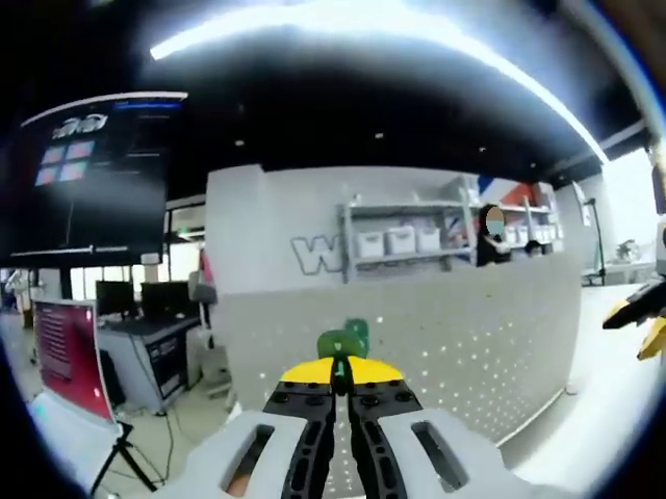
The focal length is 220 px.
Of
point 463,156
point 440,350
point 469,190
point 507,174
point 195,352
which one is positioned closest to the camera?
point 440,350

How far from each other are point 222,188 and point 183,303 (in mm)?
1678

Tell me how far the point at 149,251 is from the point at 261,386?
0.253 metres

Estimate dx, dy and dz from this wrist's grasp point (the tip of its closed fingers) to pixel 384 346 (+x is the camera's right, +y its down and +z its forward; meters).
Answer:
(0.053, 0.046, 0.089)

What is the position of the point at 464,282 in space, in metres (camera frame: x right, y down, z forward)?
(0.152, 0.033, 0.230)

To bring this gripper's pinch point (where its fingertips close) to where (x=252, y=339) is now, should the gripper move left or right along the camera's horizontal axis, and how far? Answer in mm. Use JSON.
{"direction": "left", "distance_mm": 82}

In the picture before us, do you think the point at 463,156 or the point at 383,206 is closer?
the point at 383,206

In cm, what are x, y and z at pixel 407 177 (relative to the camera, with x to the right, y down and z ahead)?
(101.8, -111.0, 292.7)

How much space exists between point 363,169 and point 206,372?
3.143 m

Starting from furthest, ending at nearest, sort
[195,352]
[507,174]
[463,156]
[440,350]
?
1. [507,174]
2. [463,156]
3. [195,352]
4. [440,350]

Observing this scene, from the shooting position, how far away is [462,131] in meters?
2.168

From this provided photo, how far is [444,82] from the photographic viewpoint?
1.497m

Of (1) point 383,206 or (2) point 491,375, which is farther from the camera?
(1) point 383,206

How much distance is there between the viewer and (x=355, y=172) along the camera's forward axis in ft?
9.332

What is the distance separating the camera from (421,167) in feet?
9.629

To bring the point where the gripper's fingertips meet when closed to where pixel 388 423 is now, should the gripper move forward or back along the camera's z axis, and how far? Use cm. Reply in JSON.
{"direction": "back", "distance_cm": 7.5}

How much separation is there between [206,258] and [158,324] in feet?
3.137

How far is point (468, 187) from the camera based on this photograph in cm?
246.6

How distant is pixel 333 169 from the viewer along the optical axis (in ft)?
9.230

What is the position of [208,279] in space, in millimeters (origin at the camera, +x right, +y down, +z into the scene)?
(-1454, 280, 2210)

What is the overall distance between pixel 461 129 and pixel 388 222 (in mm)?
1612

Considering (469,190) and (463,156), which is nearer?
(469,190)

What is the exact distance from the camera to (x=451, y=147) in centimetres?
248.3

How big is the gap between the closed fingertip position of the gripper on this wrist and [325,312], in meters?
0.087

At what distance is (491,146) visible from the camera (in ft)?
7.702

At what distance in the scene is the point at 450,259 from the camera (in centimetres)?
269.6

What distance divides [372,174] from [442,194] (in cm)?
110.4
